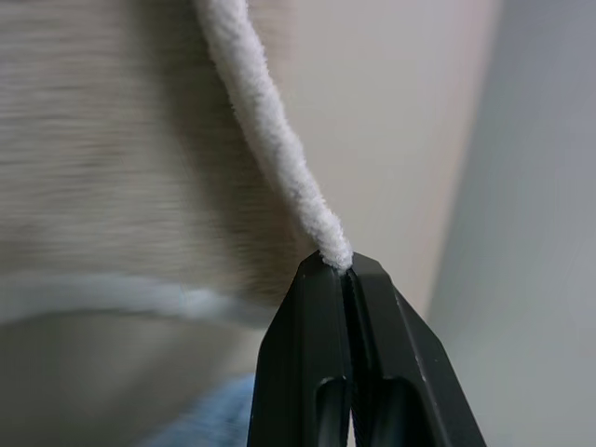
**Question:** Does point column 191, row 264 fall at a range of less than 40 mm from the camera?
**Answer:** No

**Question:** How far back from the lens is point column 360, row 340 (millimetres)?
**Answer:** Approximately 66 mm.

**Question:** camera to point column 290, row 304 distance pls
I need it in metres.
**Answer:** Point column 290, row 304 sits about 0.070 m away.

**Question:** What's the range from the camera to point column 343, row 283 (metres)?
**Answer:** Looks like 0.079 m.

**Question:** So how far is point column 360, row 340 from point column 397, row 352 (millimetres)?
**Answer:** I get 7 mm.

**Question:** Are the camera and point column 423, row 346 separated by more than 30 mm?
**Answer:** Yes

